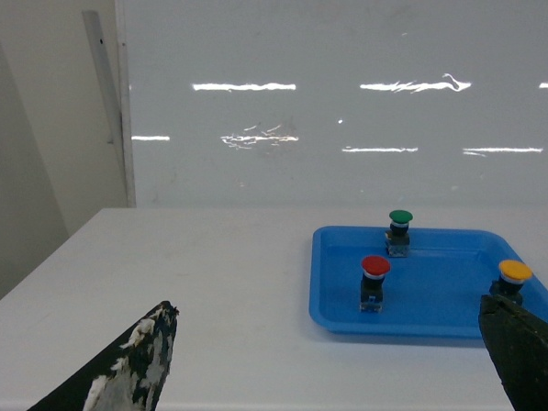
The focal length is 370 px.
the red button camera depth = 48.1 cm
the red button lateral displacement = 9.2 cm to the right
